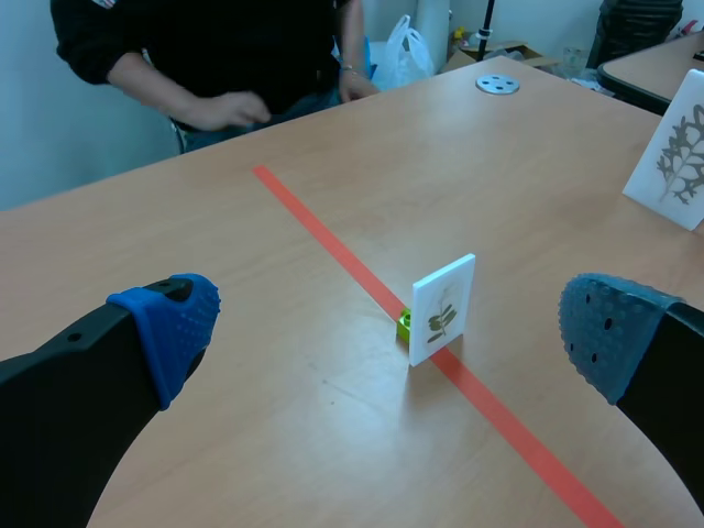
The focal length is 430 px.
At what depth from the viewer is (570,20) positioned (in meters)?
2.533

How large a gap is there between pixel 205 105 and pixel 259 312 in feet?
1.749

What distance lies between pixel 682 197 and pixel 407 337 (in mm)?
371

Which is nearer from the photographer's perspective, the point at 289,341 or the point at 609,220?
the point at 289,341

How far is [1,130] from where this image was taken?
0.837 m

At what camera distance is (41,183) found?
931 mm

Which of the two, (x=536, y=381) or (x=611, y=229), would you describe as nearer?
(x=536, y=381)

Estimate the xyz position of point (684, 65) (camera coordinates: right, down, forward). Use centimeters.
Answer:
(62.5, -39.7, 81.4)

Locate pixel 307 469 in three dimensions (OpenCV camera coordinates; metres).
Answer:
(-0.036, 0.144, 0.315)

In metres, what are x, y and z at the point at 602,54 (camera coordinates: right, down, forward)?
(1.225, -1.094, 2.130)

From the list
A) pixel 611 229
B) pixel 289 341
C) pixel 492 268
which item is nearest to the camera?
pixel 289 341

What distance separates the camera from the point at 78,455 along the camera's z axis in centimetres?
6.9

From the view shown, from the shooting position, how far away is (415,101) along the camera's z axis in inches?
29.25

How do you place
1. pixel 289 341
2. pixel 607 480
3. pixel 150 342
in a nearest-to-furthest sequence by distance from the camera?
pixel 150 342 → pixel 607 480 → pixel 289 341

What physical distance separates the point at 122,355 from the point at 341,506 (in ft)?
0.874

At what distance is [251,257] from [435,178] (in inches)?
10.45

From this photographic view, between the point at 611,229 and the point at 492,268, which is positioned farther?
the point at 611,229

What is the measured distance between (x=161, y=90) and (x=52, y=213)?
0.323 meters

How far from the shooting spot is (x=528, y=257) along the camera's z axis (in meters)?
0.465

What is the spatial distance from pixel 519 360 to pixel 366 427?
0.146 metres

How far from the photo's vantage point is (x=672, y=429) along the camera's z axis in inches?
3.28

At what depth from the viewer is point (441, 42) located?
2.687m

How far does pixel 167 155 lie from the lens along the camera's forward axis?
1134mm
